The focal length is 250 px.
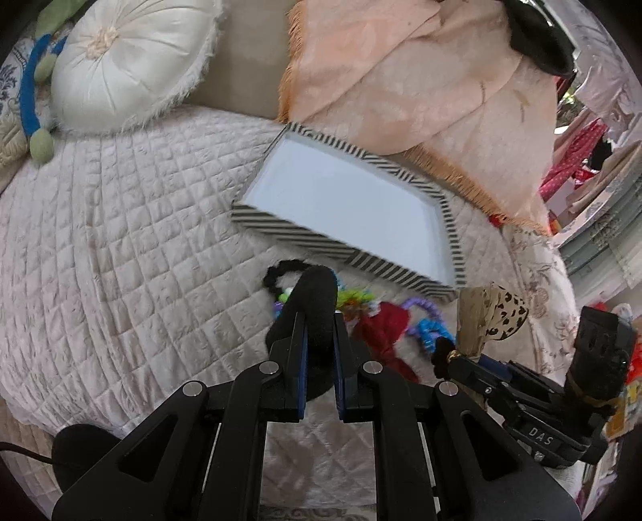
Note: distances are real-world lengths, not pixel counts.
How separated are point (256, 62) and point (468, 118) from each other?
45.8 cm

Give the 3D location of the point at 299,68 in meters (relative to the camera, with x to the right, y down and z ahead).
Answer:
(-0.032, -0.339, 0.333)

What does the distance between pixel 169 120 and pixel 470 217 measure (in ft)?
2.267

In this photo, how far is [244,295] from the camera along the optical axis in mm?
239

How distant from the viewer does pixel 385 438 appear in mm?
47

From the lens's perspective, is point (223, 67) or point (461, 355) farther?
point (223, 67)

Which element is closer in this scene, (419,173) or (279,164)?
(279,164)

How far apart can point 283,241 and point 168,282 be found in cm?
13.9

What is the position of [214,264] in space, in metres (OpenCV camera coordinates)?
(-0.109, 0.002, 0.246)

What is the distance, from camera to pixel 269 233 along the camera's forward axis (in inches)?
11.16

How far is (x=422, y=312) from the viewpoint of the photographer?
0.306 m

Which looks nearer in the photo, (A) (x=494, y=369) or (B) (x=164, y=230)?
(A) (x=494, y=369)

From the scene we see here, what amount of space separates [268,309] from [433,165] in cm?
47.1

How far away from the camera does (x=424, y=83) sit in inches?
14.28

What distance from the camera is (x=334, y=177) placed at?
38.9 centimetres

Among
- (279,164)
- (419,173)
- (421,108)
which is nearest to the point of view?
(279,164)

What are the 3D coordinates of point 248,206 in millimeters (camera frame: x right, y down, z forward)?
(-75, -61, 255)

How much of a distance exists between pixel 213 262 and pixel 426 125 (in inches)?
17.95

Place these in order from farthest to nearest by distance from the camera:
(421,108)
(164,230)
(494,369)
(421,108)
(164,230)
(494,369)

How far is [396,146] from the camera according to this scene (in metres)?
0.455

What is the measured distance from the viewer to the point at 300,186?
1.144ft

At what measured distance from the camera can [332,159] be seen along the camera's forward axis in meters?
0.413

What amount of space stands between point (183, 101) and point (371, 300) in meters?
0.572
